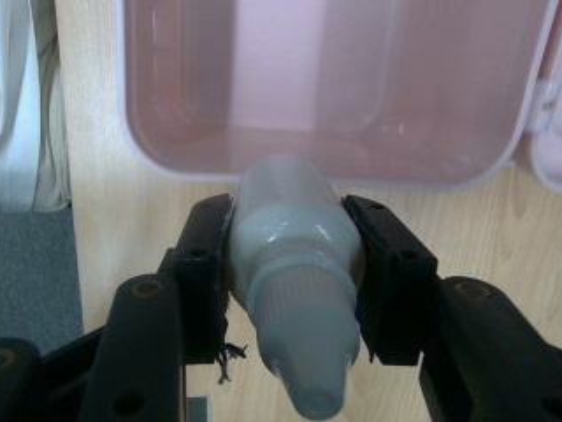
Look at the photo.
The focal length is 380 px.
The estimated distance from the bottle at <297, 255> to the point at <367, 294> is 21 millimetres.
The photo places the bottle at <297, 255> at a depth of 75 millimetres.
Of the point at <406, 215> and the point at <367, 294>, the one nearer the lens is the point at <367, 294>.
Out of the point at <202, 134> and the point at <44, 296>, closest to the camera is the point at <202, 134>.
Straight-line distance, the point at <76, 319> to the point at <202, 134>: 926 millimetres.
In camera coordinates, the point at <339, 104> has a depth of 271 millimetres.
